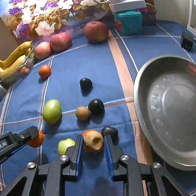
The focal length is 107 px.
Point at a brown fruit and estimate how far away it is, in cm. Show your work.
Position in the image: (93, 141)
Endpoints: (92, 130), (92, 152)
Size in pixels = 152 − 130 = 22 px
Physical size ≈ 2.6 cm
Depth = focal length × physical size ÷ size in pixels = 107 × 2.6 ÷ 22 = 12.6 cm
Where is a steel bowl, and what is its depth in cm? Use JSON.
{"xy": [180, 112], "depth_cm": 15.5}
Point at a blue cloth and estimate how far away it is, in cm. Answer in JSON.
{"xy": [93, 60], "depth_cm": 26.1}
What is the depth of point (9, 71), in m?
0.299
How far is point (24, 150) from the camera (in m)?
0.215
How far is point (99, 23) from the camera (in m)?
0.245
